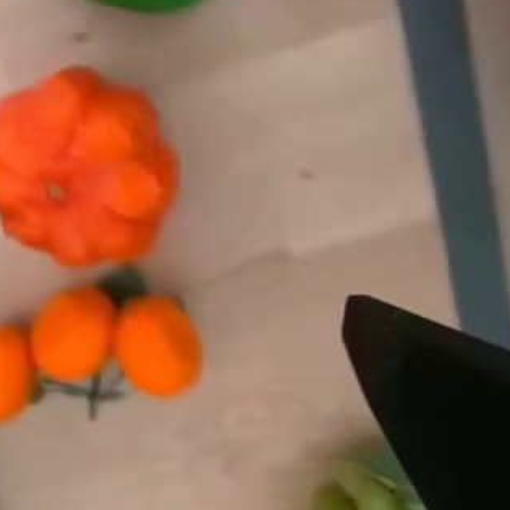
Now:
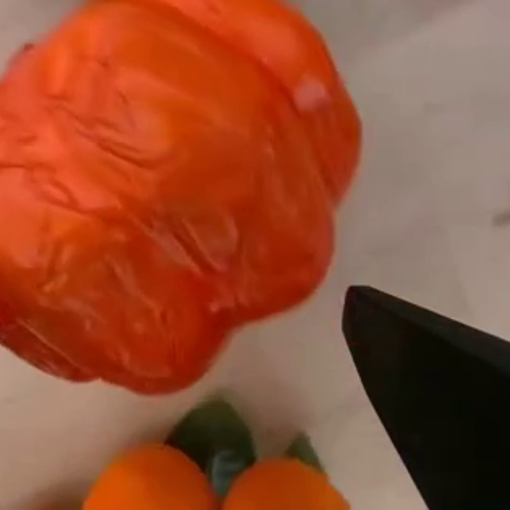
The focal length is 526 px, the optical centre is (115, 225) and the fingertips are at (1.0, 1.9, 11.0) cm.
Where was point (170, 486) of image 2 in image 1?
[93, 302]
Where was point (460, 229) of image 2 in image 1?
[282, 178]
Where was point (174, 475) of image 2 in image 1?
[96, 302]
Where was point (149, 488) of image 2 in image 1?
[80, 306]
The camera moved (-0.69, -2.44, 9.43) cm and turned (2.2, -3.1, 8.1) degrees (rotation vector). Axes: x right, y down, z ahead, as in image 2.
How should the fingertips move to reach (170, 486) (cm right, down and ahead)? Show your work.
Same point in image 1: (93, 302)
Lens distortion: small
Corrected for the turn = (93, 302) rotated by (-2.2, 3.1, -8.1) degrees = (134, 323)
Disparity in y = 323 - 486 = -163 px
Pixels from centre = 323 - 225 = 98 px
Depth = (focal length × move down - pixels from centre × move ahead) / disparity = (526 × (-2.44) - 98 × 9.43) / (-163) = (-1283.44 - 924.14) / (-163) = -2207.58 / (-163) = 13.5 cm
Right of the camera = (x - centre x) × depth / focal length = (170 - 115) × 13.5 / 526 = 1.4 cm
Down from the camera = (y - centre y) × depth / focal length = (486 - 225) × 13.5 / 526 = 6.7 cm
From the fingertips = (right, down, depth) - fingertips = (1.4, 6.7, 13.5) - (1.0, 1.9, 11.0) = (0.4, 4.8, 2.5) cm
Between the fingers? no
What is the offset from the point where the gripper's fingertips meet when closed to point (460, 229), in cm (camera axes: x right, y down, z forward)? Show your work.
Same point in image 1: (282, 178)
Lens distortion: small
Corrected for the turn = (282, 178) rotated by (-2.2, 3.1, -8.1) degrees = (306, 172)
Disparity in x = 306 - 460 = -154 px
Pixels from centre = 306 - 115 = 191 px
Depth = (focal length × move right - pixels from centre × move ahead) / disparity = (526 × (-0.69) - 191 × 9.43) / (-154) = (-362.94 - 1801.13) / (-154) = -2164.07 / (-154) = 14.1 cm
Right of the camera = (x - centre x) × depth / focal length = (460 - 115) × 14.1 / 526 = 9.2 cm
Down from the camera = (y - centre y) × depth / focal length = (229 - 225) × 14.1 / 526 = 0.1 cm
From the fingertips = (right, down, depth) - fingertips = (9.2, 0.1, 14.1) - (1.0, 1.9, 11.0) = (8.2, -1.8, 3.1) cm
Between the fingers? no
